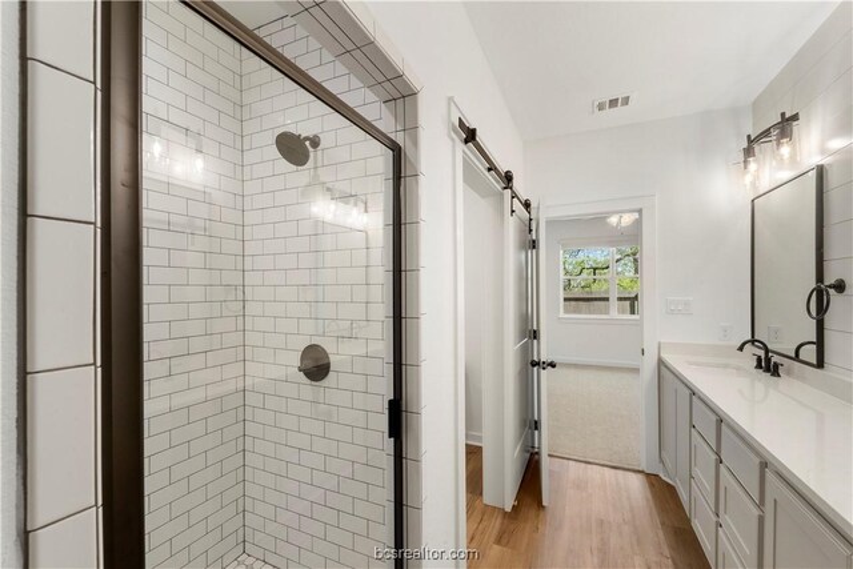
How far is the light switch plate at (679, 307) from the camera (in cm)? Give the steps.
Opposite edges: (666, 306), (692, 306)
Physical span: about 20.2 cm
Span in pixels = 692 - 666 = 26 px
Focal length: about 350 px
Distance from the camera = focal length * physical span / span in pixels = 350 * 20.2 / 26 = 271.9 cm
